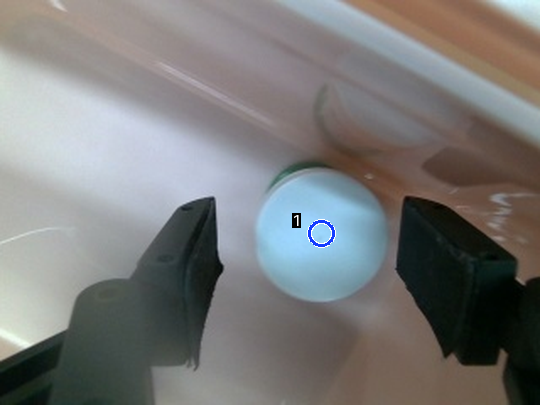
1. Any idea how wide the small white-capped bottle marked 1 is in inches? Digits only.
1.5
